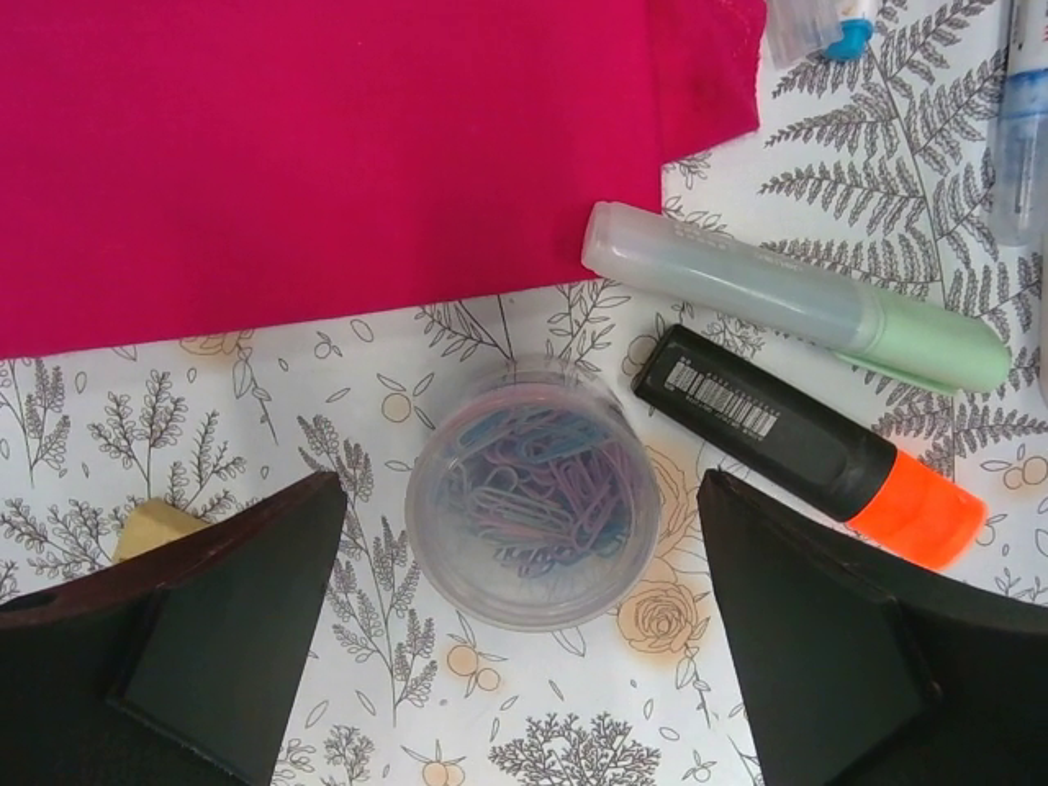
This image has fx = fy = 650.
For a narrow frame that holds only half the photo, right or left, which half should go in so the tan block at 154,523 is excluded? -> right
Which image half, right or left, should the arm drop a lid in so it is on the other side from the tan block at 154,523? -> right
